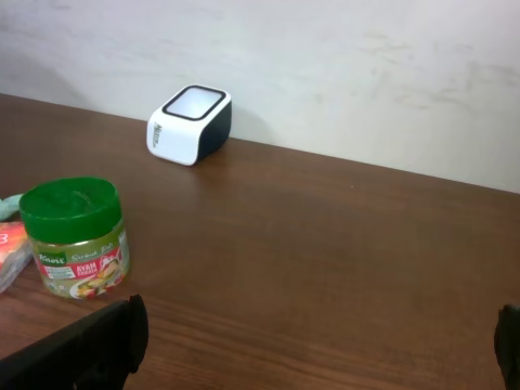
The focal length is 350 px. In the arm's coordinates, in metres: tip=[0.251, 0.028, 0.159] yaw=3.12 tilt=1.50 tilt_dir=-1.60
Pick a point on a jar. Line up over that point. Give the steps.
Jar: pixel (70, 206)
Going straight down, the gripper lands: below the image
Offset right in the image ≈ -0.178 m
Offset up in the image ≈ 0.161 m
Image right, in the arm's axes = (cos(yaw), sin(yaw)) = (cos(3.12), sin(3.12)) = (-1.000, 0.022)
Image up, in the arm's axes = (-sin(yaw), cos(yaw)) = (-0.022, -1.000)
Move = offset right × image right + offset up × image up = -0.178 × (-1.000, 0.022) + 0.161 × (-0.022, -1.000) = (0.174, -0.165) m
New position = tip + move = (0.251, 0.028) + (0.174, -0.165) = (0.425, -0.137) m
Distance to move = √(0.174² + (-0.165)²) = 0.240 m
Already lined up (within 0.02 m)? 0.240 ≥ 0.02, so no
